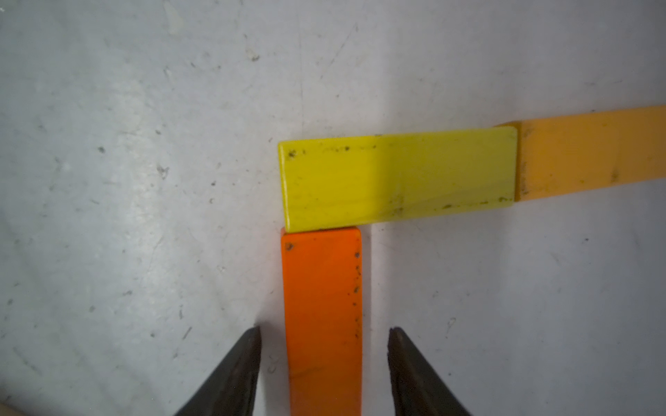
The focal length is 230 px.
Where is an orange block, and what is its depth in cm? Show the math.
Location: (323, 306)
Edges: (285, 322), (361, 322)
Span in the image = 361 − 285 = 76 px
Real span ≈ 2.8 cm
Depth = focal length × real span ÷ span in the image = 230 × 2.8 ÷ 76 = 8.5 cm
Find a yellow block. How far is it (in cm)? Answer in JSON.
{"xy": [396, 180], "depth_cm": 8.1}
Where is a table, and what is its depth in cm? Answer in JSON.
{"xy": [108, 180], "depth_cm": 7.9}
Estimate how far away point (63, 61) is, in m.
0.073
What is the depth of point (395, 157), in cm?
8.0
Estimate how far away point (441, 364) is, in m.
0.113
